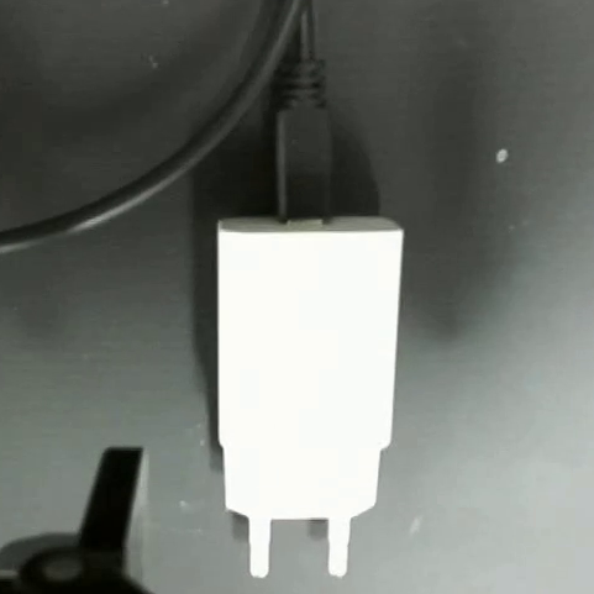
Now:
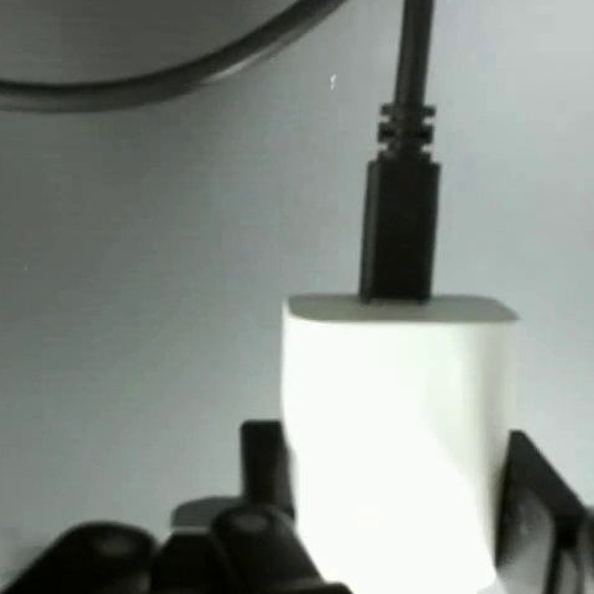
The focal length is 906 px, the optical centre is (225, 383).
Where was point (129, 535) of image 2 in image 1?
on the gripper
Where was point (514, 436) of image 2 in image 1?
moved
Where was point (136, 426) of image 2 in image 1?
out of view
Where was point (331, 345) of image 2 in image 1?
moved
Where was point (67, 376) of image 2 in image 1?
out of view
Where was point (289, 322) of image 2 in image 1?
moved
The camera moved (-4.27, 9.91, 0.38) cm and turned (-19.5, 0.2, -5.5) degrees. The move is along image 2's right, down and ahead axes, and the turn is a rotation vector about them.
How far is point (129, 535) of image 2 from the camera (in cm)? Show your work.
Match in image 1: it moves with the camera, so can't triangulate
Depth ≈ 12.0 cm
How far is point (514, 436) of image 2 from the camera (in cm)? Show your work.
Match in image 1: it moved, so can't triangulate
Depth ≈ 15.9 cm
